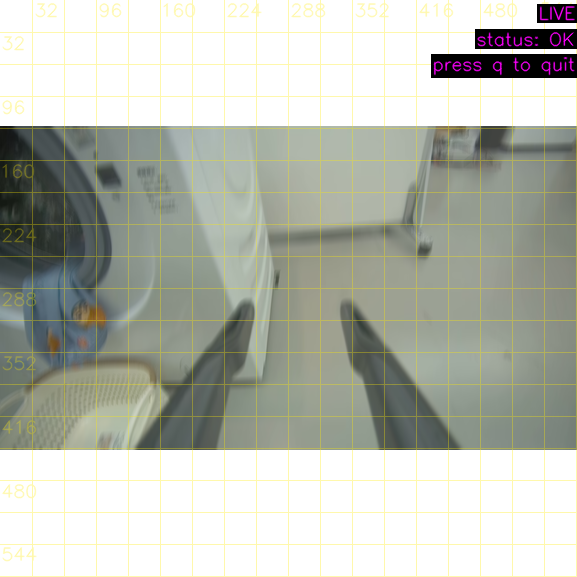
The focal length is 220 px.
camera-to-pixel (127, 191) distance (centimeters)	25.9
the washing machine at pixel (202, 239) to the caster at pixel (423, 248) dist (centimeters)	91.0
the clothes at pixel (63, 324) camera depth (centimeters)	35.0
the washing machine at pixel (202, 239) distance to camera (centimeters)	28.2
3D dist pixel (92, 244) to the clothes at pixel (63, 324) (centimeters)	15.8
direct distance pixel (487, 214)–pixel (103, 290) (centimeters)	166.7
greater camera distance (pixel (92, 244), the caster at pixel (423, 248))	caster at pixel (423, 248)
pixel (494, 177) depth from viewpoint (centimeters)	164.7
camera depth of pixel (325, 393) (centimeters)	51.7
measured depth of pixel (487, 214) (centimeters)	114.1
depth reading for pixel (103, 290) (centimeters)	36.2
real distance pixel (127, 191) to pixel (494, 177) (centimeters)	246.3
